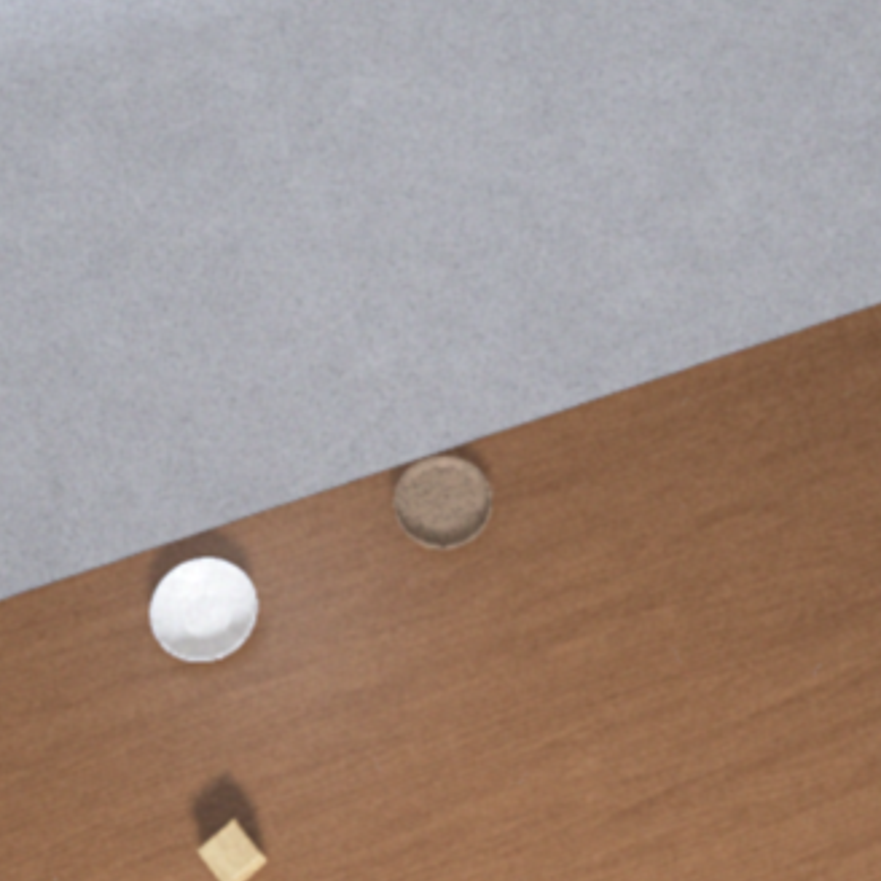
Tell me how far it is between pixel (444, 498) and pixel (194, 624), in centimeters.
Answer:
about 22.5cm
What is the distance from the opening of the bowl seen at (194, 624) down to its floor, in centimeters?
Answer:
about 1.8cm
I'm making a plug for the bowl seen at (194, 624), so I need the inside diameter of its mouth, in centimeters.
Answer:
about 8.0cm
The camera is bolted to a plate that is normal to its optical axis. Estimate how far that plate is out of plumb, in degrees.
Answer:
about 66°
